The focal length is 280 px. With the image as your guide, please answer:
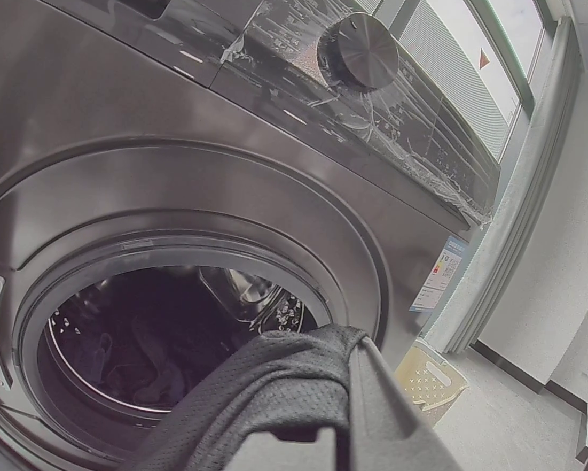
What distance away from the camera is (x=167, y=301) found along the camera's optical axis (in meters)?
0.484

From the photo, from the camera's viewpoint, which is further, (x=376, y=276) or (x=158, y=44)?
(x=376, y=276)

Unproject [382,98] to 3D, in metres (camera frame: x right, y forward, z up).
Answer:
(0.068, 0.194, 0.108)

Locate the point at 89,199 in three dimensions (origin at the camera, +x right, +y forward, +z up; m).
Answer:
(-0.133, 0.160, 0.018)

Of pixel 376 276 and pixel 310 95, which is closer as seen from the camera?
pixel 310 95

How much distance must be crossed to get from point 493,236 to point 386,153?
1.812 m

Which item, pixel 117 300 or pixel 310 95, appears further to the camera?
pixel 117 300

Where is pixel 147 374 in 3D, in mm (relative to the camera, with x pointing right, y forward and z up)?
(-215, 373, -206)

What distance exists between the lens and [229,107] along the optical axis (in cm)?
16.2

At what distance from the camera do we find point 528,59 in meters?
1.392

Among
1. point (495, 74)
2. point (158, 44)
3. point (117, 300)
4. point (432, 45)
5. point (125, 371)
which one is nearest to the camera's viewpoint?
point (158, 44)

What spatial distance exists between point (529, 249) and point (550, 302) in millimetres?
472

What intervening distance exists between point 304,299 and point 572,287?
7.896ft

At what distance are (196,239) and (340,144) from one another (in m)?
0.127

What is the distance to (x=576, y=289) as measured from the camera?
4.713 feet

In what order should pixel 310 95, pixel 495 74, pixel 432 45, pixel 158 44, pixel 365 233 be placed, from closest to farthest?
pixel 158 44 < pixel 310 95 < pixel 365 233 < pixel 432 45 < pixel 495 74

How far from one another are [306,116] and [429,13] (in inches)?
53.89

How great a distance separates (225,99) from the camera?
0.521 ft

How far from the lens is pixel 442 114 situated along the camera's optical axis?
23.4 cm

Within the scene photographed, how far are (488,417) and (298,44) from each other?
1.775 m

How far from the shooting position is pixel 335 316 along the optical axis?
28.6 cm

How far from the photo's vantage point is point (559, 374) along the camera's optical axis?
4.976 ft

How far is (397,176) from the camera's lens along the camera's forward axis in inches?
9.25
